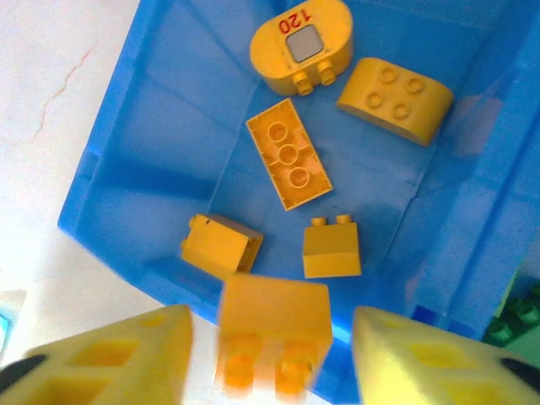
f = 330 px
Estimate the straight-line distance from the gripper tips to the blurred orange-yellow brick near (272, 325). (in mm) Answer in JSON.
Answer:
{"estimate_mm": 7}
